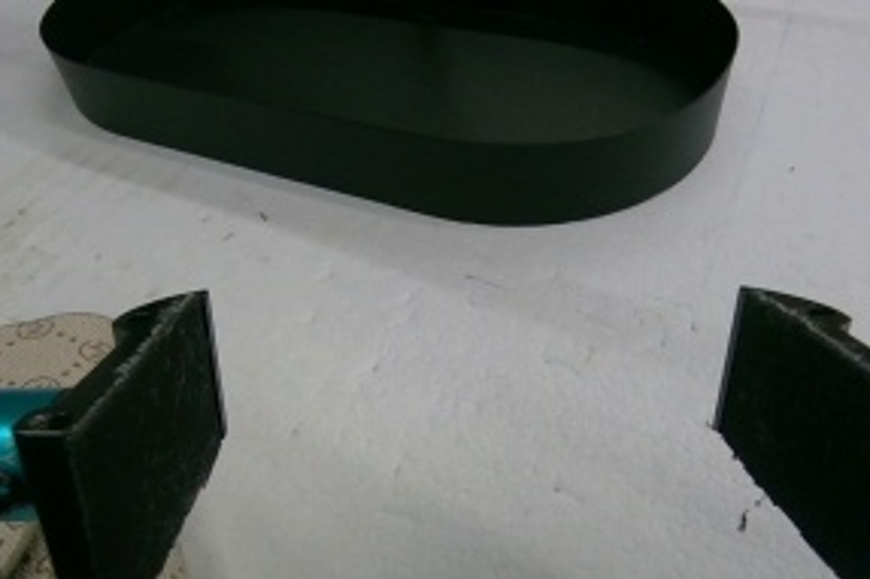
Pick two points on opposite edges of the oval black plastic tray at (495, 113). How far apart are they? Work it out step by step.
True size ≈ 24.4 cm
Edge pixels: (83, 112), (716, 112)
Size in the image = 716 - 83 = 633 px
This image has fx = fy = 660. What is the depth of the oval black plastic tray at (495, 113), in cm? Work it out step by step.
Depth = focal length · true size / size in the image = 660 · 24.4 / 633 = 25.4 cm
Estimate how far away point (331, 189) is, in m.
0.233
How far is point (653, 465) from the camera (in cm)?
15.2
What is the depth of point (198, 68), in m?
0.310
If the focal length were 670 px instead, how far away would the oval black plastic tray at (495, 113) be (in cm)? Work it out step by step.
Depth = focal length · true size / size in the image = 670 · 24.4 / 633 = 25.8 cm
